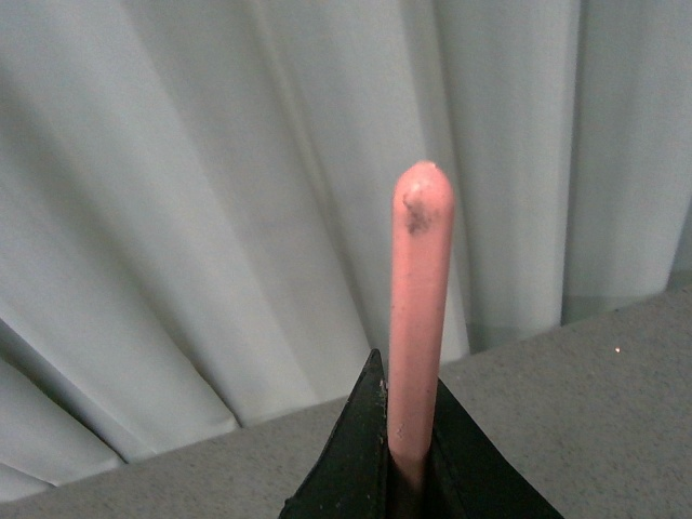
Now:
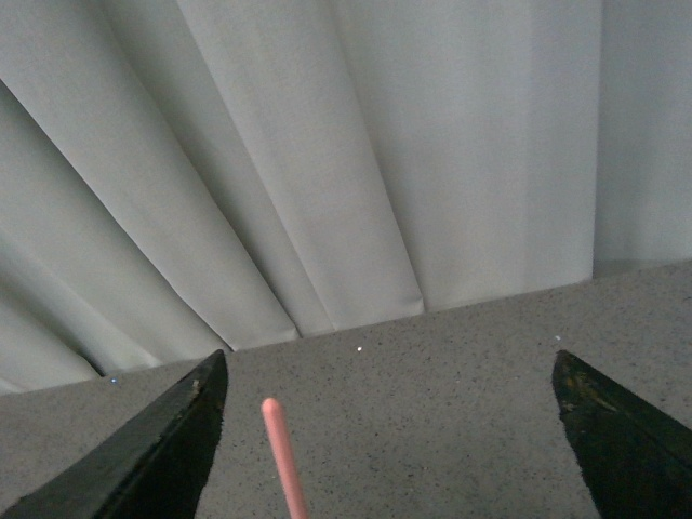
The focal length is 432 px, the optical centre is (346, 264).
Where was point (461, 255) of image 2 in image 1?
[256, 377]
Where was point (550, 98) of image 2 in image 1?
[273, 265]
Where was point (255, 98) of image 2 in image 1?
[1, 288]
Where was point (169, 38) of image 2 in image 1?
out of view
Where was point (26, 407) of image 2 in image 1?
out of view
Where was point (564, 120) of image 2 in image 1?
[294, 277]
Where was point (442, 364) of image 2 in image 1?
[240, 484]
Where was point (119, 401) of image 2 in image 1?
out of view
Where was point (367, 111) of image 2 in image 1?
[132, 275]
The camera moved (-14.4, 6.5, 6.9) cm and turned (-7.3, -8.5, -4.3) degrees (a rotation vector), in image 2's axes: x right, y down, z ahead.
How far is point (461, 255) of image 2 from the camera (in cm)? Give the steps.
Match in image 1: (256, 377)
Lens distortion: small
Without the rotation = (256, 377) rotated by (7.3, 8.5, 4.3) degrees = (317, 314)
Parallax in x = 317 - 461 = -144 px
Pixels from centre = 317 - 346 = -29 px
Depth = (focal length × move right - pixels from centre × move ahead) / parallax = (432 × (-14.4) - (-29) × 6.9) / (-144) = (-6220.8 - (-200.1)) / (-144) = -6020.7 / (-144) = 41.8 cm
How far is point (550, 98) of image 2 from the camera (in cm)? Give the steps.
Match in image 1: (273, 265)
Lens distortion: small
Without the rotation = (273, 265) rotated by (7.3, 8.5, 4.3) degrees = (340, 207)
Parallax in x = 340 - 550 = -210 px
Pixels from centre = 340 - 346 = -6 px
Depth = (focal length × move right - pixels from centre × move ahead) / parallax = (432 × (-14.4) - (-6) × 6.9) / (-210) = (-6220.8 - (-41.4)) / (-210) = -6179.4 / (-210) = 29.4 cm
